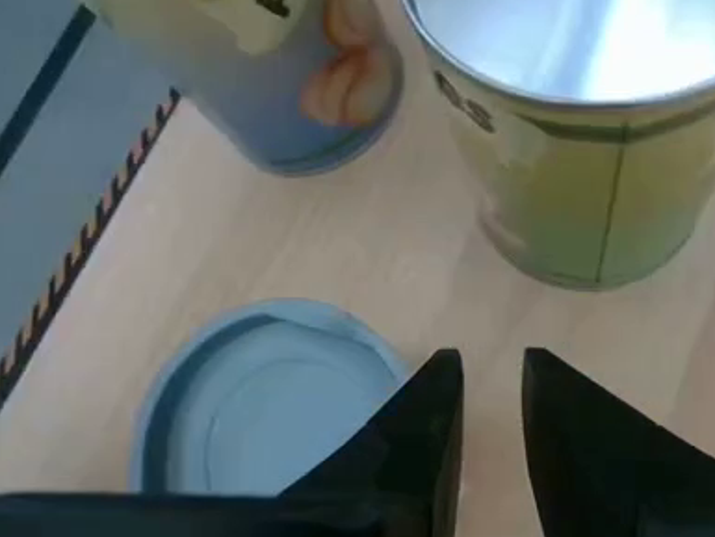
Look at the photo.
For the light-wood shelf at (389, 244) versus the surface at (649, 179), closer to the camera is the surface at (649, 179).
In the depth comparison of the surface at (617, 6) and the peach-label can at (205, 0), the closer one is the surface at (617, 6).
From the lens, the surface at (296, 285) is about 196mm away.
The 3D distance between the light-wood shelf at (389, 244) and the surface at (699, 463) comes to 134mm.
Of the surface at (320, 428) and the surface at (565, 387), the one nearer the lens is the surface at (565, 387).
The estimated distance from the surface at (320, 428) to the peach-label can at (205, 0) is 113mm.
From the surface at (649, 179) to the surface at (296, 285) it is 121mm.
